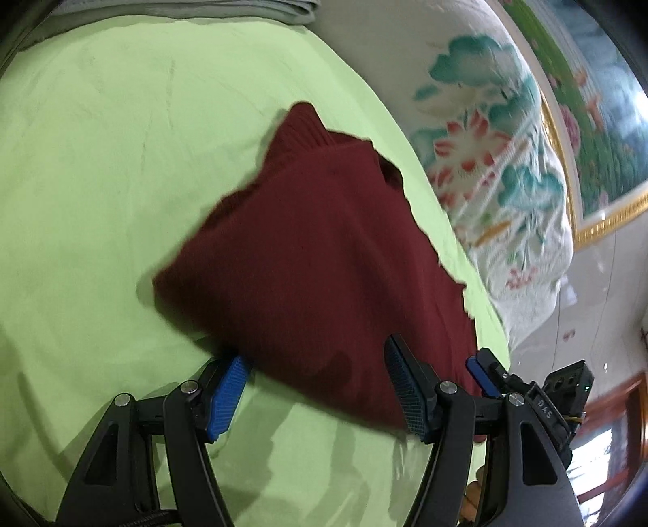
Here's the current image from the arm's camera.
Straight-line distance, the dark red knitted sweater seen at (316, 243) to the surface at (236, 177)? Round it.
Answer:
approx. 6 cm
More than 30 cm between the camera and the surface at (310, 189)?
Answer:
no
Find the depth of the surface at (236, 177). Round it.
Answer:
approx. 14 cm
